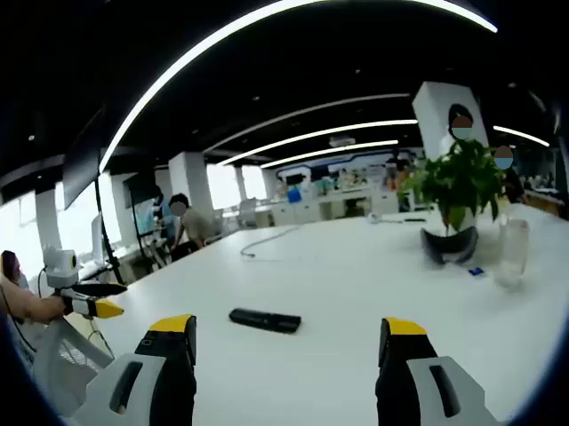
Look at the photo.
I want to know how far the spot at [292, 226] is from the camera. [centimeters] roughly 120.3 cm
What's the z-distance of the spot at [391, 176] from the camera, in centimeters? roughly 273.3 cm
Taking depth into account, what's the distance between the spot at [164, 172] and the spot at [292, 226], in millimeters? roughly 4171 mm
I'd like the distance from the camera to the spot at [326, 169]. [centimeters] roughly 511.2 cm
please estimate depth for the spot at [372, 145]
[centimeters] roughly 473.5 cm
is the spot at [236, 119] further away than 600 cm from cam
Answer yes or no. no
